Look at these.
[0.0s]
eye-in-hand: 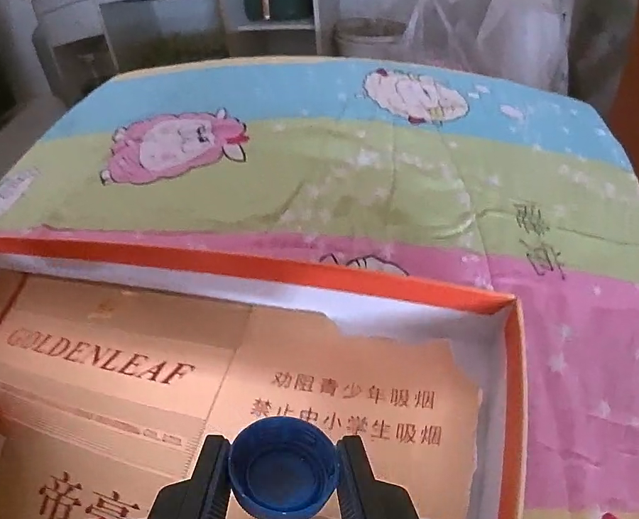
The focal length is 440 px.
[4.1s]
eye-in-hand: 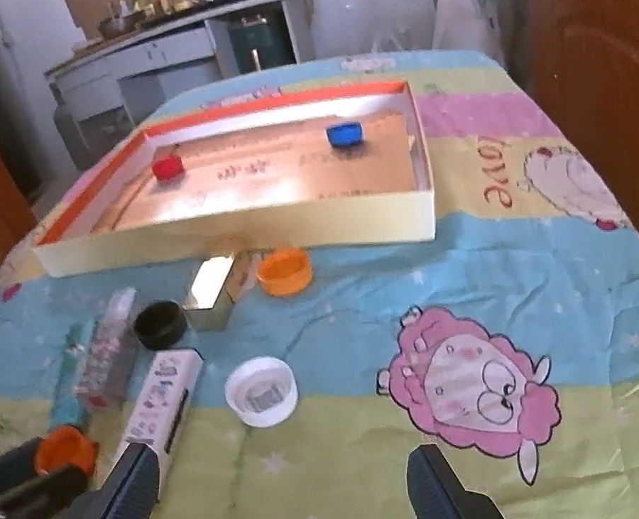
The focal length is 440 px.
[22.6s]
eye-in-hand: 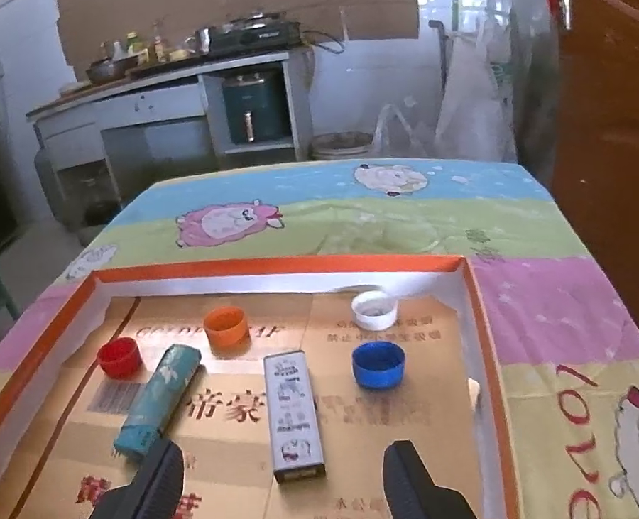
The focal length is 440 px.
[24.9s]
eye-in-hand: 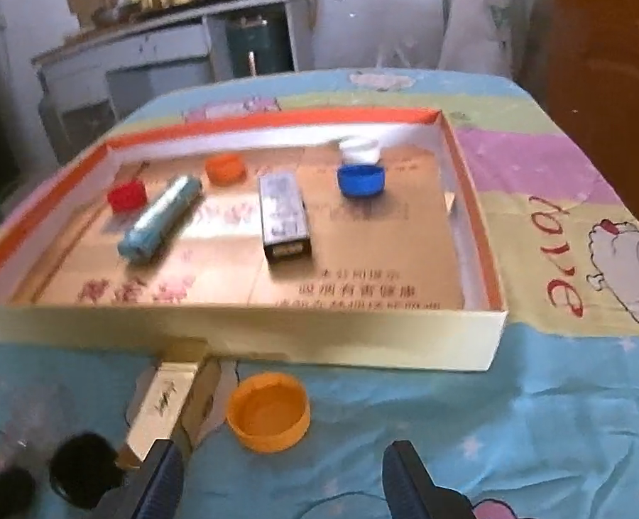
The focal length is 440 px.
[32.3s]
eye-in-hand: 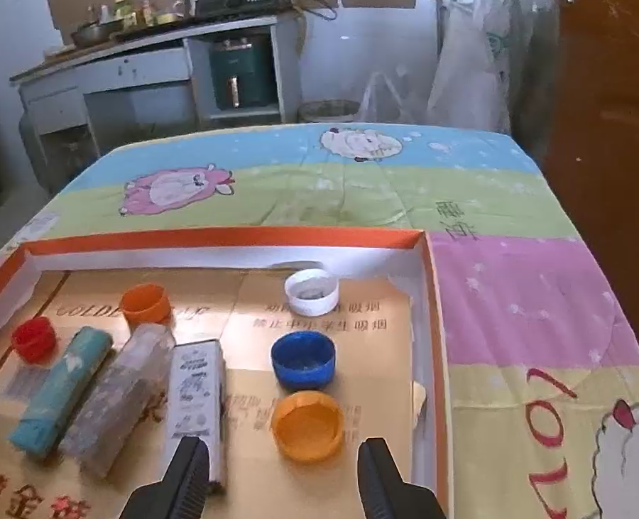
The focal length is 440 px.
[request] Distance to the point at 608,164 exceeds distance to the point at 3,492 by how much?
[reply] About 47.6 cm.
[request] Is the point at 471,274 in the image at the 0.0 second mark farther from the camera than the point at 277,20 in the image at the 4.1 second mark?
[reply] No.
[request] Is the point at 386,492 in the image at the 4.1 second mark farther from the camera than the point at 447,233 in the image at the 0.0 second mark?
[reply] No.
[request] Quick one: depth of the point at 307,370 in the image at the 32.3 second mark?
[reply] About 19.5 cm.
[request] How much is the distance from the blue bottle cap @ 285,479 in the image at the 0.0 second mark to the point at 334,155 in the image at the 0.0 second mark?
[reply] About 22.1 cm.
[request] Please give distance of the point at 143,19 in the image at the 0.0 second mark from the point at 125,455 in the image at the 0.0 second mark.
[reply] About 192.4 cm.
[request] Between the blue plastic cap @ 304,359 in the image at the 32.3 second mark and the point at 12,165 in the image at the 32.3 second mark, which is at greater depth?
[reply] The point at 12,165 in the image at the 32.3 second mark.
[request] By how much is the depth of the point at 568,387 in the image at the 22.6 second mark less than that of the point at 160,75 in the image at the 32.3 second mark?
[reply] 126.4 cm.
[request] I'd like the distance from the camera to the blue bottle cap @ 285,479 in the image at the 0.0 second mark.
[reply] About 10.6 cm.
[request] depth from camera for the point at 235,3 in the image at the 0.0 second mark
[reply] About 136.5 cm.
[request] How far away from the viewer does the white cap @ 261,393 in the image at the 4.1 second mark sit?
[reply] About 18.1 cm.
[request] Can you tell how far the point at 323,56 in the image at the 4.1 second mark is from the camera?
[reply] About 201.9 cm.
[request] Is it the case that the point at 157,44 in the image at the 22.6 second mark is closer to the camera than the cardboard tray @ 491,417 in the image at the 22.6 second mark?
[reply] No.
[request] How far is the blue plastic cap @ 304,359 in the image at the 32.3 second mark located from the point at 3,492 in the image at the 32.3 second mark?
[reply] About 17.0 cm.
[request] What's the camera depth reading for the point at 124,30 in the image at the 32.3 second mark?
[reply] About 146.1 cm.
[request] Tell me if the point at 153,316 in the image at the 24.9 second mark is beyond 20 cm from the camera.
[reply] No.
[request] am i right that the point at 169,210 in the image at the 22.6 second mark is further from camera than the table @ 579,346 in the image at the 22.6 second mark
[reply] Yes.
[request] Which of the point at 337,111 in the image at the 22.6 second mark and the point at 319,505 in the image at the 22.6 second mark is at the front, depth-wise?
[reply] The point at 319,505 in the image at the 22.6 second mark.
